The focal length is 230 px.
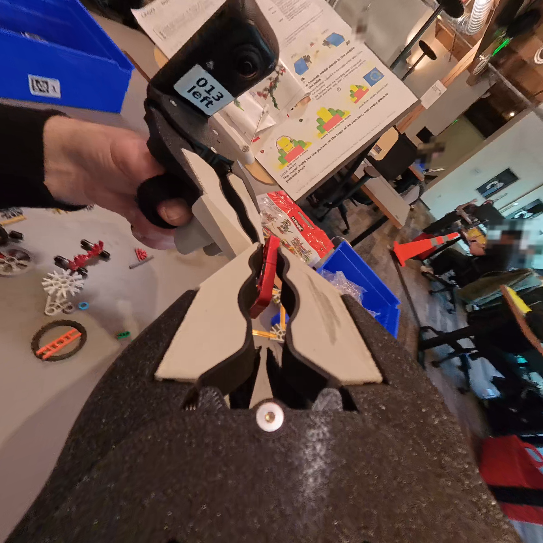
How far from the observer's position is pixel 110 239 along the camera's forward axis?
34.7 cm

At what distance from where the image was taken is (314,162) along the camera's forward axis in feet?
1.252

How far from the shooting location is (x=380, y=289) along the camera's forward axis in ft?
1.898

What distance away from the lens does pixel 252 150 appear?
38.5 centimetres

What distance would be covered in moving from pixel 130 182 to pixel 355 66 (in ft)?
1.457

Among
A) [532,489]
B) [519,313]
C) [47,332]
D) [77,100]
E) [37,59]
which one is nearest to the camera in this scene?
[47,332]

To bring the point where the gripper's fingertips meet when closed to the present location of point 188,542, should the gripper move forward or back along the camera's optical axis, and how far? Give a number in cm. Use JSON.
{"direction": "back", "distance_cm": 11.6}

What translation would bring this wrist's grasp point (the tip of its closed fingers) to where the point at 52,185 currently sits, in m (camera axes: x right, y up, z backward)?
(-0.182, 0.056, -0.036)

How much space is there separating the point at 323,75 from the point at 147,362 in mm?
507

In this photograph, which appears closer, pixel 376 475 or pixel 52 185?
pixel 376 475

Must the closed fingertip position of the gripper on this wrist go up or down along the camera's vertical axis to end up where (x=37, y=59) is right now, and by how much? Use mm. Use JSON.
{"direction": "up", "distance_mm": 313}

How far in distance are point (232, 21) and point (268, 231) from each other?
1.423 ft

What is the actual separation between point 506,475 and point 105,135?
8.874ft

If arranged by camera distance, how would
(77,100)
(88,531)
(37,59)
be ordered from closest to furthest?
(88,531) → (37,59) → (77,100)

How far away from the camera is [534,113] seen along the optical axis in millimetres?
4871

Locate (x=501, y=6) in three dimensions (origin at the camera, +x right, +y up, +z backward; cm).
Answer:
(322.6, 372.1, -319.4)

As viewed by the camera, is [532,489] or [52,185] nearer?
[52,185]

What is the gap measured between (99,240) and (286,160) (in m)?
0.317

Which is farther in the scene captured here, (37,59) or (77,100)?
(77,100)

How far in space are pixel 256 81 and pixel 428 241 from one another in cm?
354.0

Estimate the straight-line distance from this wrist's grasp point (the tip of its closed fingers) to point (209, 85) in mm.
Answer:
141

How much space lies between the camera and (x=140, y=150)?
0.163 meters

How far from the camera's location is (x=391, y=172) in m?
2.337

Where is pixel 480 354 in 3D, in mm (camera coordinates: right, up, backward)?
(1875, -748, -2045)

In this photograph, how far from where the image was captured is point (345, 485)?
42mm

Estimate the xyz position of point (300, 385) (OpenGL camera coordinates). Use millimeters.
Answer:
(10, -38, -76)

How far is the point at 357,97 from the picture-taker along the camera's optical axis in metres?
0.392
